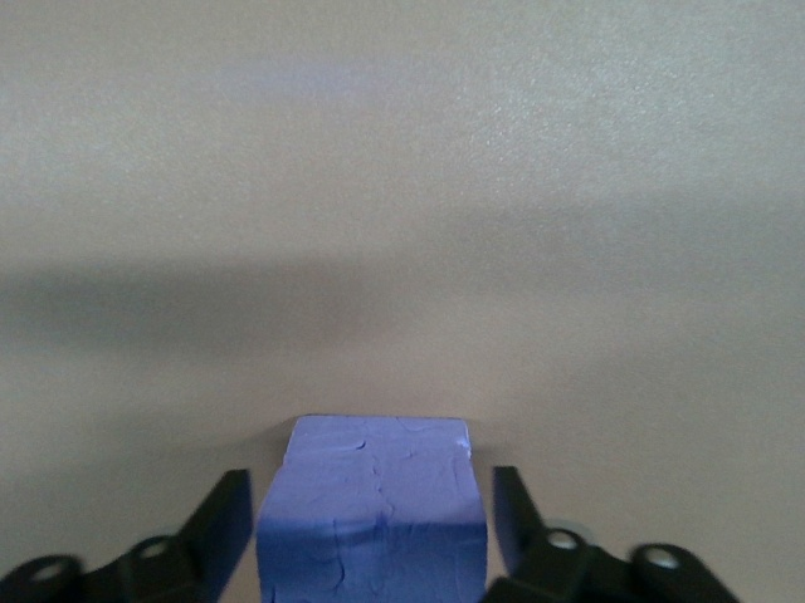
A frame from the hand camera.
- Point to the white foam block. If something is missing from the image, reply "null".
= null
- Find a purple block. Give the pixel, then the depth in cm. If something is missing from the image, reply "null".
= x=371, y=504, 12.7 cm
